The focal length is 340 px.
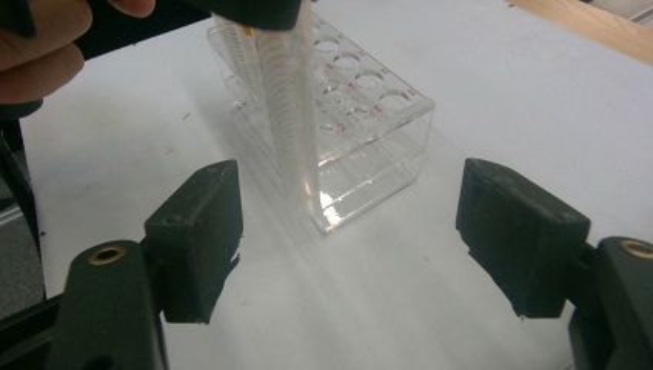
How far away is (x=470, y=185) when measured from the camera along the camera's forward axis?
93mm

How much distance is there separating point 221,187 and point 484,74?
0.973 feet

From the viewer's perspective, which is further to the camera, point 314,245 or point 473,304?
point 314,245

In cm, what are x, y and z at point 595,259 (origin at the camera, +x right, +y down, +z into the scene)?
(5.5, 1.5, 6.8)

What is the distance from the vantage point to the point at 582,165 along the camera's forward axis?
0.24m

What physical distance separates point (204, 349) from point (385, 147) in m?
0.18

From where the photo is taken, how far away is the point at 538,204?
0.242 ft

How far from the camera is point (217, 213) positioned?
8.3cm

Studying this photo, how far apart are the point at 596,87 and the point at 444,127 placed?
0.14 meters

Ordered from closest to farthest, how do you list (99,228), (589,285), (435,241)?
(589,285) → (435,241) → (99,228)

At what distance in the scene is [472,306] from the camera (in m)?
0.19

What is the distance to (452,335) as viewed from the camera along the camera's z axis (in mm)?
180

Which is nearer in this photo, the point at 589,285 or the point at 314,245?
the point at 589,285

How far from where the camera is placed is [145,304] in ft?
0.18

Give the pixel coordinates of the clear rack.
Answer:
[362, 147]

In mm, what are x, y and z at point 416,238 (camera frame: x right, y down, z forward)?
(58, 34, 216)

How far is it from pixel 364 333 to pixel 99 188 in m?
0.22

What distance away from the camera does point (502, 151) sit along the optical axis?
252 millimetres
